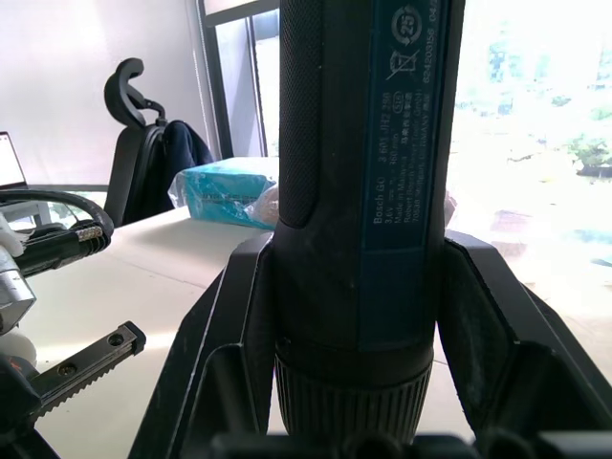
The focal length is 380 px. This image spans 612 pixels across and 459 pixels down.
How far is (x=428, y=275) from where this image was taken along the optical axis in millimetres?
73

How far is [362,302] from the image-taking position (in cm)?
7.1

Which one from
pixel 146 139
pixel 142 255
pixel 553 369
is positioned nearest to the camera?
pixel 553 369

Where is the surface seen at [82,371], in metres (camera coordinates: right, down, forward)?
(-0.088, 0.057, 0.146)

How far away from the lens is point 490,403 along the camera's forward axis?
0.062m

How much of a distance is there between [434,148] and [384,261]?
2.2cm

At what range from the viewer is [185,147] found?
892 millimetres

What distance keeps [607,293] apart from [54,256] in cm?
39.9

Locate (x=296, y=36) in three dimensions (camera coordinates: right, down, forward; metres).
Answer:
(-0.002, -0.033, 0.065)

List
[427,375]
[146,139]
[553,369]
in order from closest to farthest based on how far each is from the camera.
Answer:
[553,369] → [427,375] → [146,139]

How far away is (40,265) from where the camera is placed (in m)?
0.139

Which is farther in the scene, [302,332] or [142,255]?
[142,255]

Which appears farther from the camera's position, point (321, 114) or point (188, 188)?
point (188, 188)

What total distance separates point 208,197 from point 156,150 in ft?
1.234

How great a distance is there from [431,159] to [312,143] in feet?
0.070

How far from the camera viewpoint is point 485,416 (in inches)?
2.52

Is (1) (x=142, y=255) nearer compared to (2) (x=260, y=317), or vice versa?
(2) (x=260, y=317)

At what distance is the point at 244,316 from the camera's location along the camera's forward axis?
63mm

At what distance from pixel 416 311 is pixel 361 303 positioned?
1.2 centimetres

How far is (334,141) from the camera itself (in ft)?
0.210

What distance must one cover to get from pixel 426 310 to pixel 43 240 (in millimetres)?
142

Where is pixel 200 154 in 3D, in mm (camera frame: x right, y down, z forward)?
(-261, -179, 924)

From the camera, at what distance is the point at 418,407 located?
87 mm
